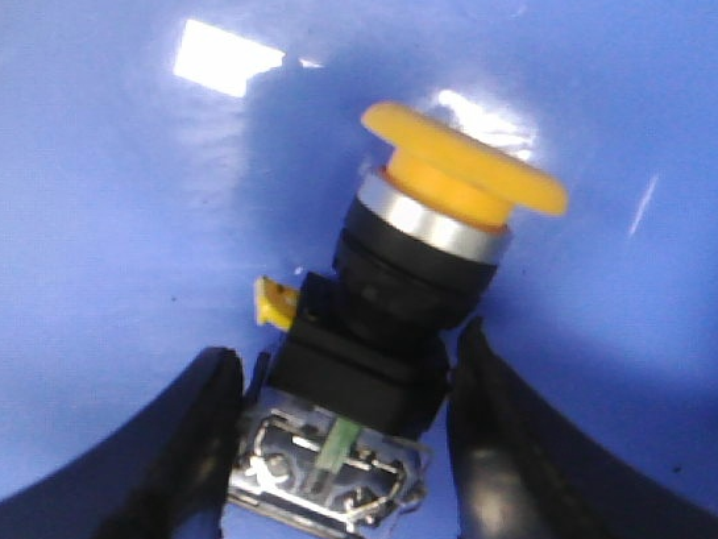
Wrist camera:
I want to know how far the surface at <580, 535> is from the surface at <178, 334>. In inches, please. 3.8 in.
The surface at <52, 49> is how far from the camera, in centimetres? 12.8 cm.
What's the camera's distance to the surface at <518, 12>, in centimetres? 12.6 cm.
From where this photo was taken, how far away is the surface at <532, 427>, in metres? 0.092 m.
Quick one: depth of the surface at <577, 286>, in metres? 0.140 m.
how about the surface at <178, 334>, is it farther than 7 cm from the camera Yes.
